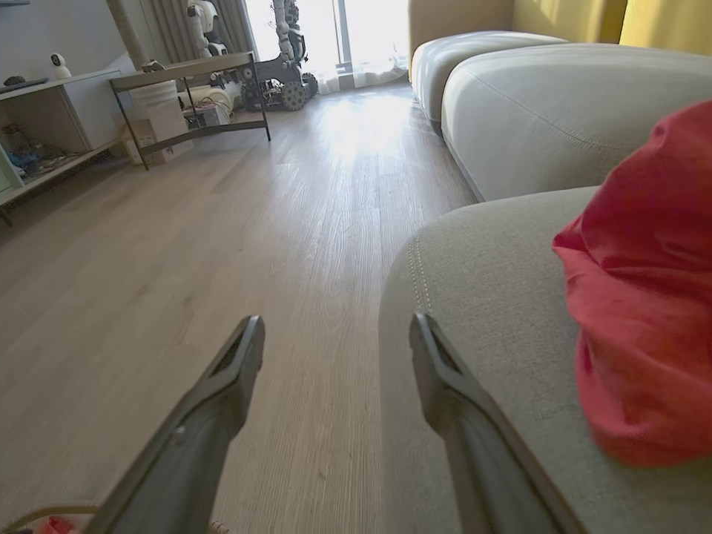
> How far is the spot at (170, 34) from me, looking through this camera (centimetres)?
285.4
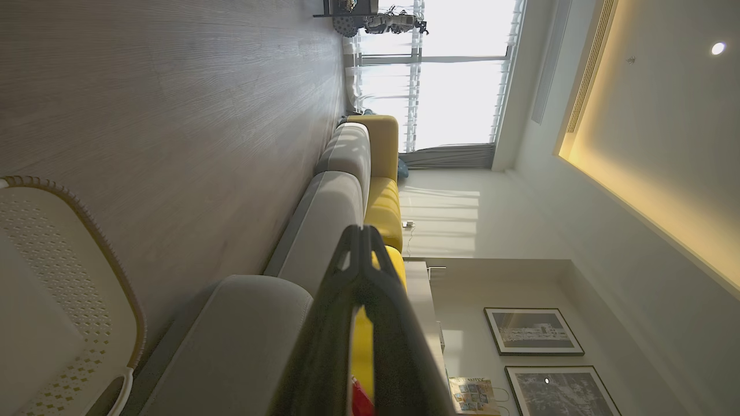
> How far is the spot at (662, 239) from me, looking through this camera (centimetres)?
197.5
